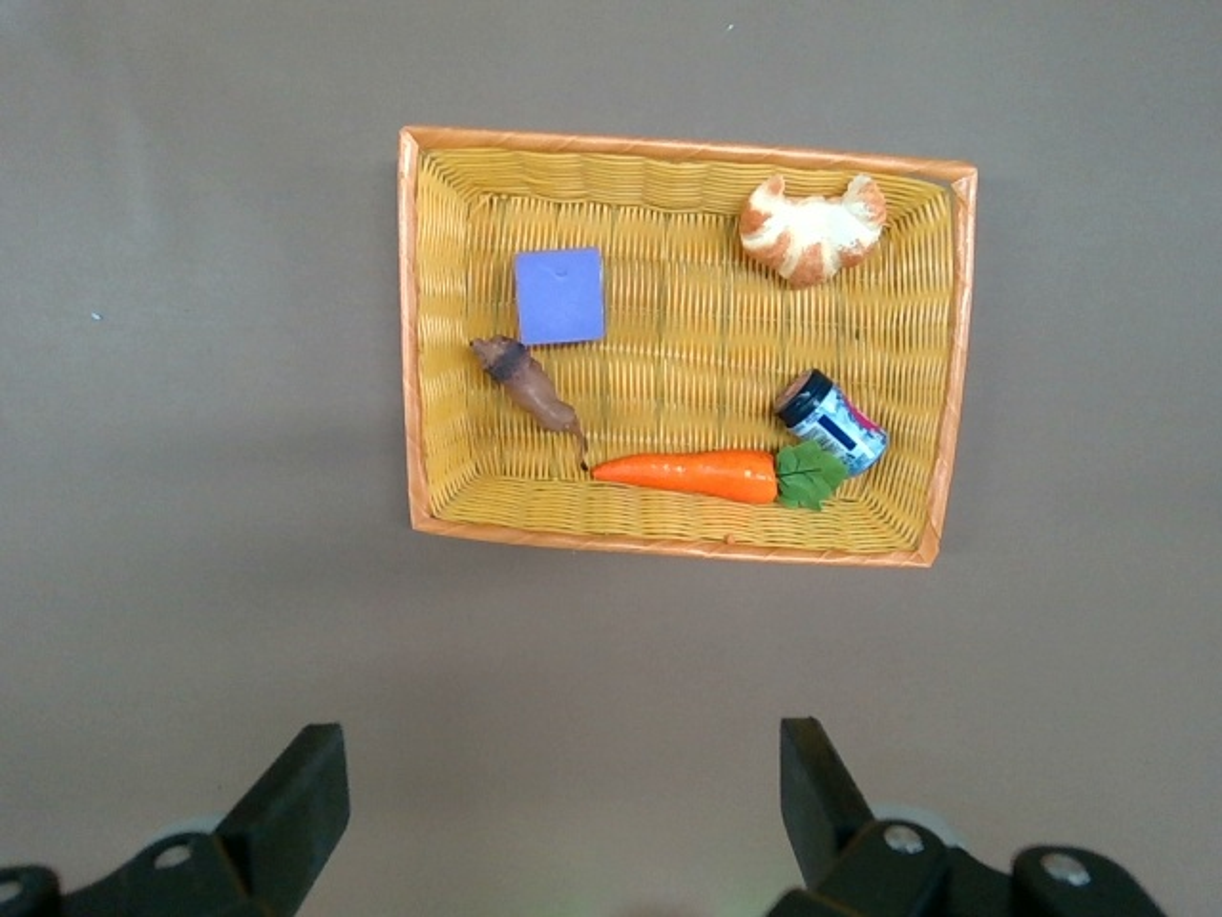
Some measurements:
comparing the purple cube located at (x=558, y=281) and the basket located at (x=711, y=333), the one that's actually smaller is the purple cube.
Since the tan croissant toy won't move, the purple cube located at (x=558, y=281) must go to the right in the image to meet it.
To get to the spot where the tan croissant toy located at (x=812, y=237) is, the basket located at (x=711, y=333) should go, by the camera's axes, 6.1 centimetres to the right, 5.4 centimetres up and 6.8 centimetres back.
